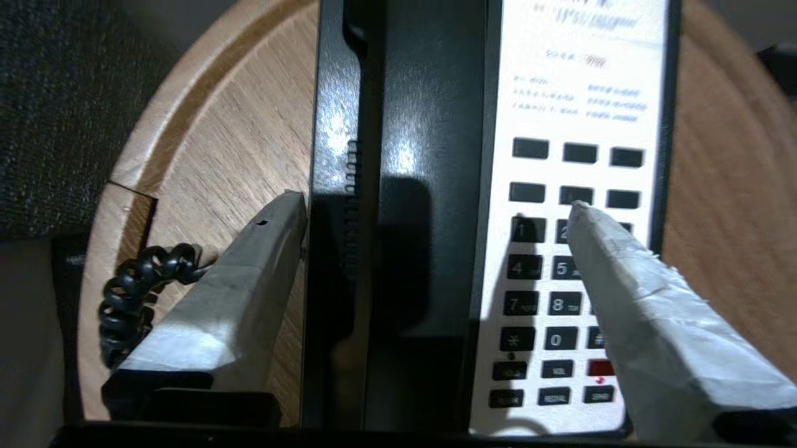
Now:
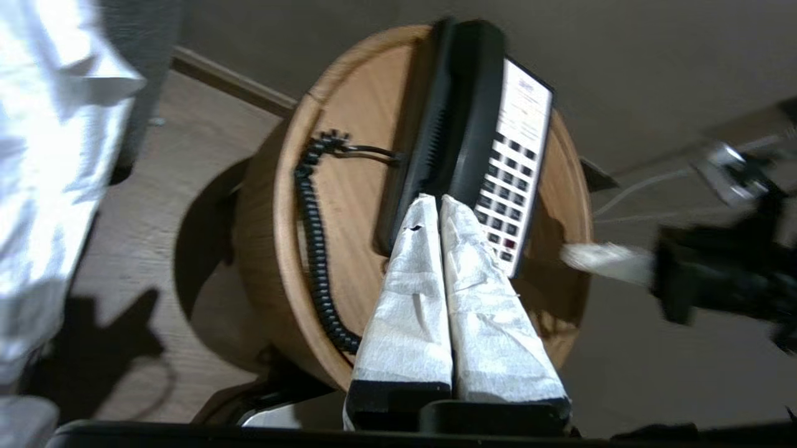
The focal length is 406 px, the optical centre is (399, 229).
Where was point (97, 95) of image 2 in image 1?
out of view
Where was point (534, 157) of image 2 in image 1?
[641, 157]
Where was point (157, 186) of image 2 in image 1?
hidden
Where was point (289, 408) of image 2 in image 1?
out of view
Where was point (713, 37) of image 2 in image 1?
out of view
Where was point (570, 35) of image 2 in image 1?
out of view
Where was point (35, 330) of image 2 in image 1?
out of view
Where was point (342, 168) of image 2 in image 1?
hidden
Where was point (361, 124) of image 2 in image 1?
[242, 197]
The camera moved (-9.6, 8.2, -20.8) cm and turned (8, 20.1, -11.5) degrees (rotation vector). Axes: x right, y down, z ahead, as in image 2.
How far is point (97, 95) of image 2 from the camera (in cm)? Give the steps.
In image 1: out of view, so can't triangulate
Depth ≈ 23.8 cm
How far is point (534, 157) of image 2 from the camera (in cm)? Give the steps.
In image 1: (641, 157)
Lens distortion: small
With the camera's turn undone = (641, 157) rotated by (-8, -20.1, 11.5) degrees = (478, 250)
Shift in y = 250 - 157 = 93 px
Pixels from centre = 250 - 229 = 21 px
Depth = (focal length × move down - pixels from centre × move ahead) / shift = (406 × 8.2 - 21 × (-20.8)) / 93 = (3329.2 - (-436.8)) / 93 = 3766 / 93 = 40.5 cm
